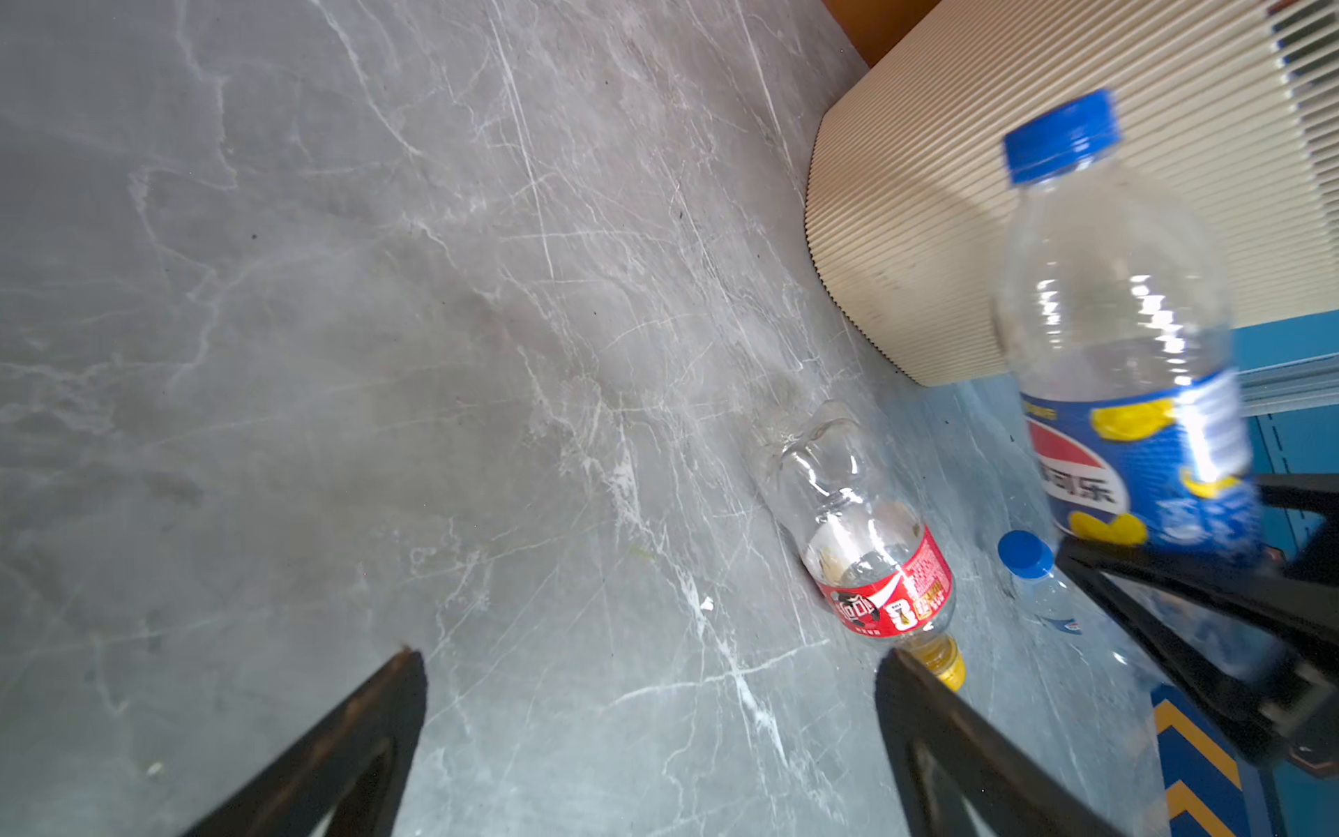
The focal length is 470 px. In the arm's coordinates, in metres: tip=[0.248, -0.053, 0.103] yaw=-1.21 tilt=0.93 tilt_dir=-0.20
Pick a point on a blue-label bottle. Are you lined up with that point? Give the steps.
Blue-label bottle: at (1145, 464)
Spot straight below the gripper: (497, 629)
Error right in the picture: about 0.185 m
Error up in the picture: about 0.050 m
Picture right, in the arm's axes = (cos(yaw), sin(yaw)) = (cos(-1.21), sin(-1.21)) = (0.353, -0.936)
Picture up, in the arm's axes = (-sin(yaw), cos(yaw)) = (0.936, 0.353)
Move = error right * picture right + error up * picture up = 0.185 * (0.353, -0.936) + 0.050 * (0.936, 0.353) = (0.112, -0.156) m
Target = tip + move = (0.248, -0.053) + (0.112, -0.156) = (0.360, -0.209) m
Distance to move = sqrt(0.112^2 + (-0.156)^2) = 0.192 m
Lined up (within 0.02 m)? 0.192 >= 0.02, so no
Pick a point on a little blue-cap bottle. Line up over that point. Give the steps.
Little blue-cap bottle: at (1023, 555)
Spot straight below the gripper: (497, 629)
Error right in the picture: about 0.378 m
Error up in the picture: about 0.020 m
Picture right, in the arm's axes = (cos(yaw), sin(yaw)) = (cos(-1.21), sin(-1.21)) = (0.353, -0.936)
Picture up, in the arm's axes = (-sin(yaw), cos(yaw)) = (0.936, 0.353)
Move = error right * picture right + error up * picture up = 0.378 * (0.353, -0.936) + 0.020 * (0.936, 0.353) = (0.152, -0.347) m
Target = tip + move = (0.248, -0.053) + (0.152, -0.347) = (0.400, -0.400) m
Distance to move = sqrt(0.152^2 + (-0.347)^2) = 0.379 m
Lined up to begin with (within 0.02 m)? 0.379 >= 0.02, so no
